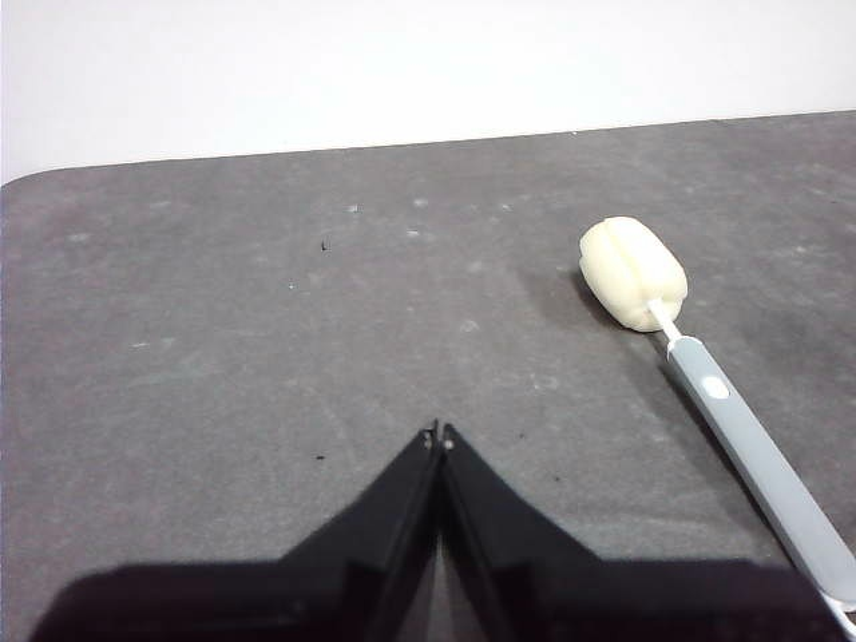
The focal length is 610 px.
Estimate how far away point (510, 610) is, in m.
0.066
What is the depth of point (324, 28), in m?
0.646
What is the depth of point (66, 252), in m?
0.499
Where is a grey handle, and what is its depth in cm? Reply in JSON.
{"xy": [812, 542], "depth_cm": 23.7}
